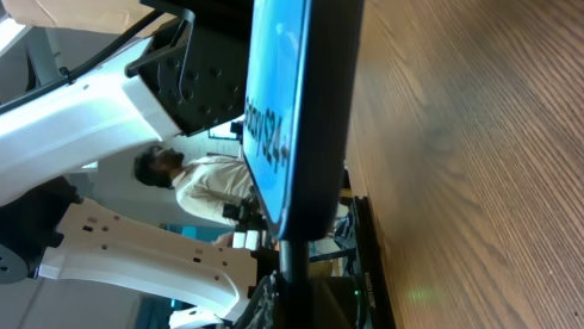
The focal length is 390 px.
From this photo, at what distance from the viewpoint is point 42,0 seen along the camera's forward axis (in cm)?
83.6

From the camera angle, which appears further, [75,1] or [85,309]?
[85,309]

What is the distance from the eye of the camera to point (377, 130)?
0.54 metres

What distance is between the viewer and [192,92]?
22.5cm

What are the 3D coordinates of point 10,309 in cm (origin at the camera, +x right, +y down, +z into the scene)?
(-252.2, 129.5, 355.9)

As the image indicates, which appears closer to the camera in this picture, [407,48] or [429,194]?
[429,194]

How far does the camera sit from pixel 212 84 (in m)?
0.22

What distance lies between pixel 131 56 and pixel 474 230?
0.27m

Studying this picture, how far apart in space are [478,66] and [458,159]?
78mm

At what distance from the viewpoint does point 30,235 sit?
32.5 cm

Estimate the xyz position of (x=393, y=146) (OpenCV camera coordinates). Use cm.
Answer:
(12.6, -2.3, 47.4)

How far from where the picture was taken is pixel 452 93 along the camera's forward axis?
1.115ft

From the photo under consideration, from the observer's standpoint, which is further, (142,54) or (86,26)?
(86,26)

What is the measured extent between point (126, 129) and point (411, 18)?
343mm

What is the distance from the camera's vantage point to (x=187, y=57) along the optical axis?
0.697 feet

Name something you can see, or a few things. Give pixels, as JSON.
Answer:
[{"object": "thin connector", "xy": [290, 264]}, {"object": "phone", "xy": [279, 85]}]

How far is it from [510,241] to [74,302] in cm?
458.4

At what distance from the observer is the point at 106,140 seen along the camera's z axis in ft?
0.86
